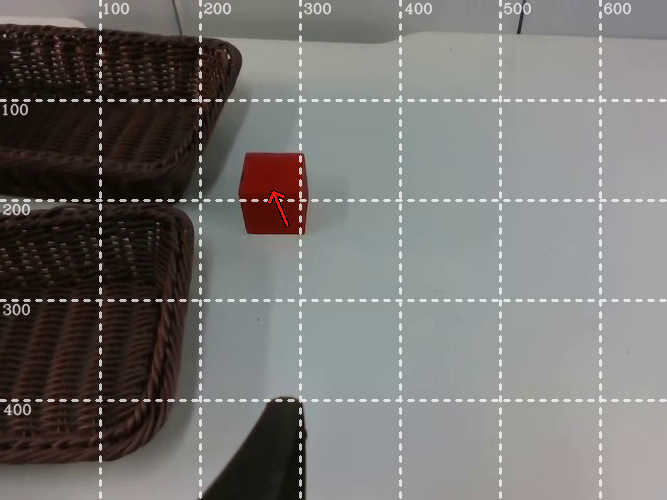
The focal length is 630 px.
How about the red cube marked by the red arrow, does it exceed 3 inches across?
Nope.

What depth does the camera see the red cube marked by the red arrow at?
~20 inches.

